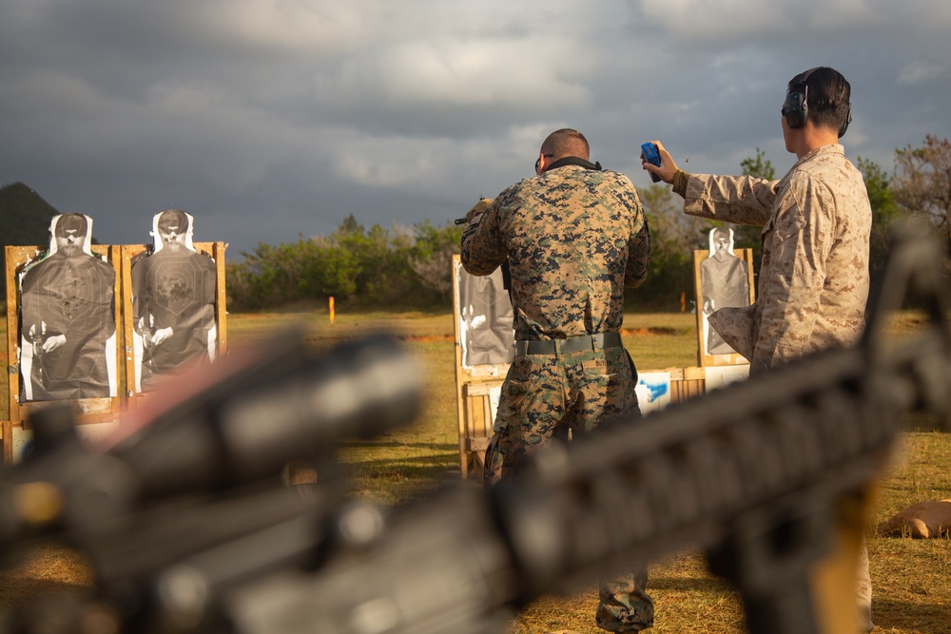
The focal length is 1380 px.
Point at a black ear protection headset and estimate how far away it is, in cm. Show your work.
Position in the image: (802, 105)
Endpoints: (786, 95), (846, 129)
Apparent size = sqrt((846 - 786)**2 + (129 - 95)**2) = 69 px
Physical size ~ 20.3 cm
Distance = focal length * physical size / apparent size = 1380 * 20.3 / 69 = 406.0 cm
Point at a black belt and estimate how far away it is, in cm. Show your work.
Position in the image: (569, 344)
Endpoints: (515, 350), (620, 339)
Apparent size = sqrt((620 - 515)**2 + (350 - 339)**2) = 106 px
Physical size ~ 33.5 cm
Distance = focal length * physical size / apparent size = 1380 * 33.5 / 106 = 436.1 cm
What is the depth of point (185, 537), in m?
2.164
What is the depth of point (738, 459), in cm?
233.0
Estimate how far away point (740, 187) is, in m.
4.251
